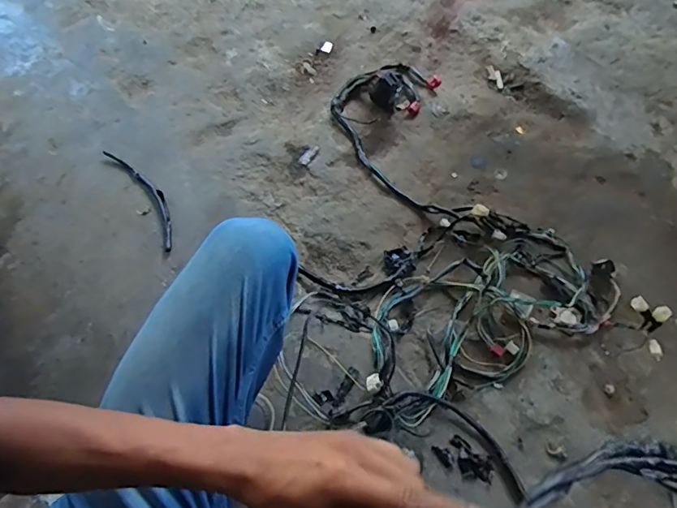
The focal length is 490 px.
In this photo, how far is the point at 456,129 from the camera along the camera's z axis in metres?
1.07

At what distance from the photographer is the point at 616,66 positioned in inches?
44.39

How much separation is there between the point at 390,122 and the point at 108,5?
76.7 centimetres

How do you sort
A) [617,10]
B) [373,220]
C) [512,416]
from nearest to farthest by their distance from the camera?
[512,416] → [373,220] → [617,10]

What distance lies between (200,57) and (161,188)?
371 mm

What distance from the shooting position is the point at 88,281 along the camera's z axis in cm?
91.2

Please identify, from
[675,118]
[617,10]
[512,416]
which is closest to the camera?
[512,416]

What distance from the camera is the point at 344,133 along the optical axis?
3.514 ft

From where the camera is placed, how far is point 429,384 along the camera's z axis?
824 millimetres

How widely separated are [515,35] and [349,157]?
1.779 ft

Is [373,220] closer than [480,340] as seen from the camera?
No

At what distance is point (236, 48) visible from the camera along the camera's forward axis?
45.63 inches

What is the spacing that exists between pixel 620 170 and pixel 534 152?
0.17 m

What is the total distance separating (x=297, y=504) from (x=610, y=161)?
3.240 ft

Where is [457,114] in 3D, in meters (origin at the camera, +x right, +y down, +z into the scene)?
(0.262, -0.306, 1.084)

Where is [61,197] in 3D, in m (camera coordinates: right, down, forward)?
(-0.536, -0.109, 0.952)

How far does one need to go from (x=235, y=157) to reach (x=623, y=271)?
31.21 inches

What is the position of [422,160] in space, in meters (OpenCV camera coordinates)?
(0.178, -0.199, 1.046)

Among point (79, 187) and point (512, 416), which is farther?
point (79, 187)

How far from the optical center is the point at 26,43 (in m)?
1.14

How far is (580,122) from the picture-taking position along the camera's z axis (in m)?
1.07

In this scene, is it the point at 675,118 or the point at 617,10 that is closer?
the point at 675,118

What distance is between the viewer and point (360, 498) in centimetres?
32.5
